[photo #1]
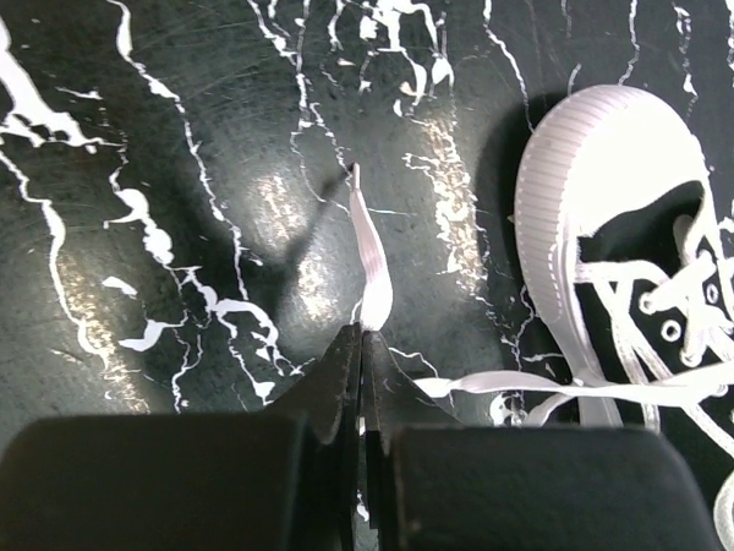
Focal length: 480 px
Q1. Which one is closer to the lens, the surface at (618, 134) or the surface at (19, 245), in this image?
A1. The surface at (19, 245)

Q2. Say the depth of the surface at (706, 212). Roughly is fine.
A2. 21 cm

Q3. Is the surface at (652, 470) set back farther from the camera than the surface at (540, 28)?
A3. Nope

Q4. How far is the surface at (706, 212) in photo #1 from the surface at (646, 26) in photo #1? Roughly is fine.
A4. 9 cm

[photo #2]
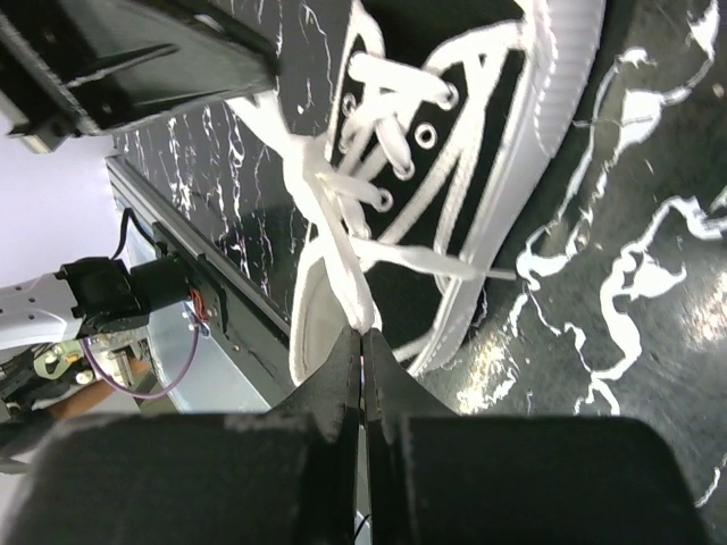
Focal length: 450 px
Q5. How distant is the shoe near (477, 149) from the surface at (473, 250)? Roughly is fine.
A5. 4 cm

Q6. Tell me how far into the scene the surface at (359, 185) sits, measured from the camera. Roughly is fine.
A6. 17 cm

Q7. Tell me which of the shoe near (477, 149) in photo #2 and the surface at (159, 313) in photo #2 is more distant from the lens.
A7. The surface at (159, 313) in photo #2

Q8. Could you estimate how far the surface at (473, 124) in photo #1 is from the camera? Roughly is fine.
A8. 20 cm

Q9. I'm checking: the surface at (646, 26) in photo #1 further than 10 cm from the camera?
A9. Yep

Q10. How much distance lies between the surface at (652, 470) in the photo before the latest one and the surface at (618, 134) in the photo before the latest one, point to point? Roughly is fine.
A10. 18 cm

